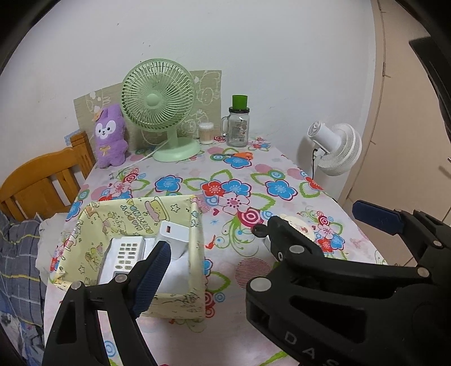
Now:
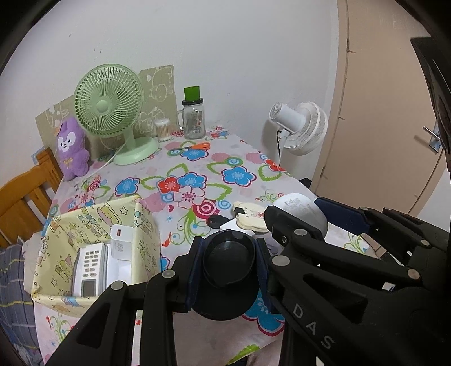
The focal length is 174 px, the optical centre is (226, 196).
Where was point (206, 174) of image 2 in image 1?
[250, 183]
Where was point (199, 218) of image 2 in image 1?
[244, 225]
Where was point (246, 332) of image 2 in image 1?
hidden
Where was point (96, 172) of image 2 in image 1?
[134, 164]
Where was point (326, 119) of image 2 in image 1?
[360, 142]
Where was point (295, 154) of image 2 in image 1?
[328, 173]
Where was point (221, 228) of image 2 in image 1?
[266, 238]
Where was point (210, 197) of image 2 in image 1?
[255, 206]
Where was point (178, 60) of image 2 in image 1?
[226, 67]
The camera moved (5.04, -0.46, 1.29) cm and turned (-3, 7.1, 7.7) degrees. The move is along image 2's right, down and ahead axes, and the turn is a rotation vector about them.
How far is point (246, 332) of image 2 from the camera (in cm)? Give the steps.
Match in image 1: hidden, so can't triangulate
Estimated depth ≈ 17.5 cm
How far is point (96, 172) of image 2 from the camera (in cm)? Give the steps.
Match in image 1: (134, 164)
Lens distortion: too large to triangulate
Estimated depth ≈ 46.3 cm
